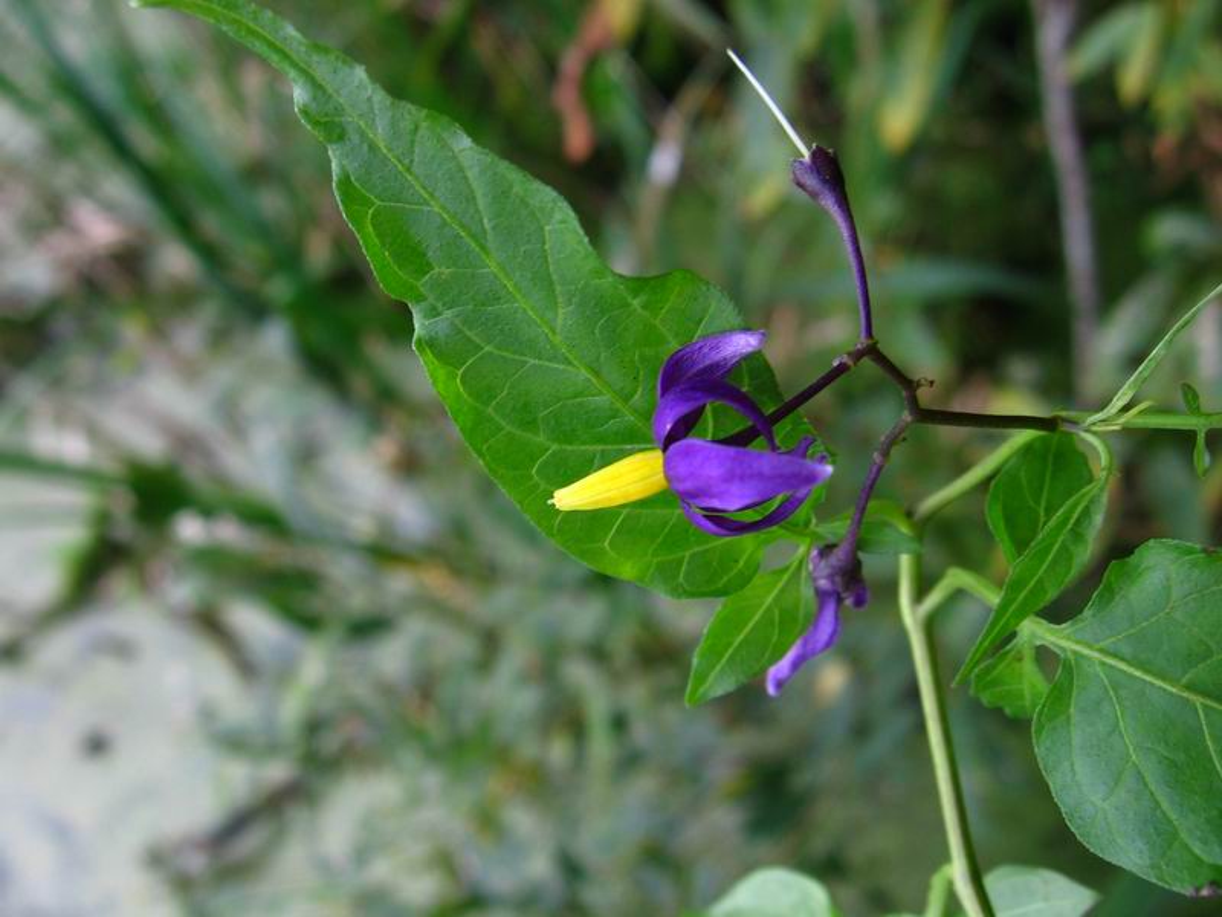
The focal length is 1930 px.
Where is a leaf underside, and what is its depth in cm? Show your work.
Position in the image: (1044, 569)
Opposite edges: (958, 682), (1105, 474)
Span in the image = √((1105 − 958)² + (682 − 474)²) = 255 px
True span ≈ 1.3 cm
Depth = focal length × true span ÷ span in the image = 1930 × 1.3 ÷ 255 = 9.8 cm
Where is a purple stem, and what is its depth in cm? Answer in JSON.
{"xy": [840, 211], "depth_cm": 9.6}
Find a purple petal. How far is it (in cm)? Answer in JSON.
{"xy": [740, 474], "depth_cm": 9.3}
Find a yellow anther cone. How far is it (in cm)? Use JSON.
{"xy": [614, 483], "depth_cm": 9.8}
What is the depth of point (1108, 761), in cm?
10.0
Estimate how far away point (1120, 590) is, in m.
0.102
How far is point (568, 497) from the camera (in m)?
0.099
